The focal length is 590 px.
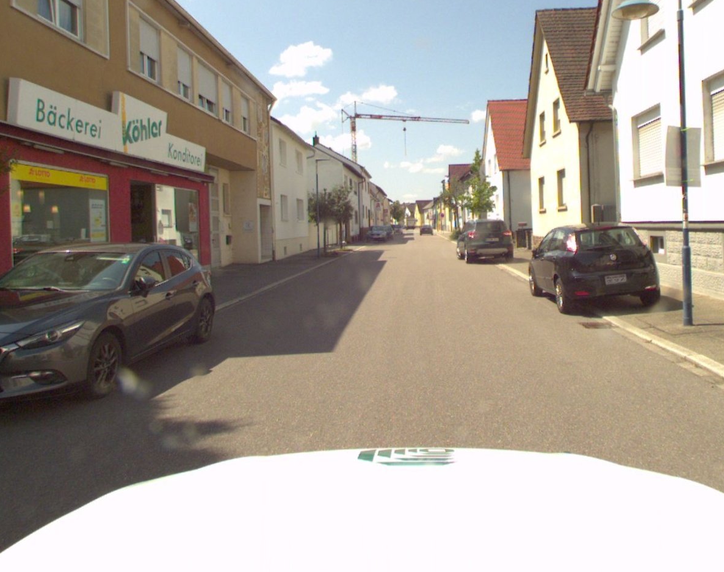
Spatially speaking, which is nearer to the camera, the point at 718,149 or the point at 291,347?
the point at 291,347

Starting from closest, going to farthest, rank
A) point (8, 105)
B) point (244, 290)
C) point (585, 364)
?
point (585, 364)
point (8, 105)
point (244, 290)

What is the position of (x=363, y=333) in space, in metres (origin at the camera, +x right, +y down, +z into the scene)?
(0.05, 0.65, 8.71)

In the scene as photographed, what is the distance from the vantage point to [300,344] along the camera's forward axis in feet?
26.2

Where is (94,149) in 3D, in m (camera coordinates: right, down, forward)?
(-5.28, -2.70, 11.89)

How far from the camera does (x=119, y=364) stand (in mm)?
6253

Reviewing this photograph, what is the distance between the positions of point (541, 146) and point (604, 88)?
989 centimetres

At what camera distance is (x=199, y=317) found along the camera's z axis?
8.48 metres

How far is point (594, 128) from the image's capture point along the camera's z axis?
18431 mm

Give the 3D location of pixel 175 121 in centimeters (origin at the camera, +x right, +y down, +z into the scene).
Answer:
(-516, -455, 1645)

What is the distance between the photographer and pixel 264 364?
23.0 feet

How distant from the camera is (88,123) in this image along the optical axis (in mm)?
11597

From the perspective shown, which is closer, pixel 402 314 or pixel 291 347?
pixel 291 347

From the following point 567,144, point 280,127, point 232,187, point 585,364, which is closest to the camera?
point 585,364

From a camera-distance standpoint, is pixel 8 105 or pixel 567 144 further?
pixel 567 144

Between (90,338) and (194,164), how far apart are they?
12.4m

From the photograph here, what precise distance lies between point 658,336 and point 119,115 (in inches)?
445

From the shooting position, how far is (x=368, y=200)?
69.3 metres

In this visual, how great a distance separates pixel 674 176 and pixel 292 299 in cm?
819

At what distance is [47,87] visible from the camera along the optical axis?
35.0 ft

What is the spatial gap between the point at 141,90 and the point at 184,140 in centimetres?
223

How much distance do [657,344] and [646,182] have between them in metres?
6.79

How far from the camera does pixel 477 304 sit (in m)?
11.2
